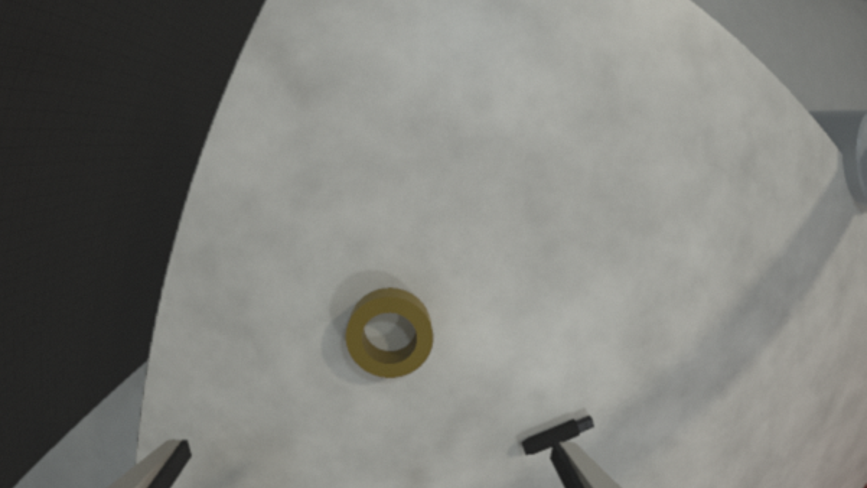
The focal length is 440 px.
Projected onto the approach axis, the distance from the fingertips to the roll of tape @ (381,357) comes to 14.6 cm.
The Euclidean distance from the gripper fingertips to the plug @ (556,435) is 21.2 cm.
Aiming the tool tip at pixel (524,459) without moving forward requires 10.2 cm right and 12.5 cm down.
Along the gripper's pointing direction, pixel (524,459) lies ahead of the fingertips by 15.9 cm.
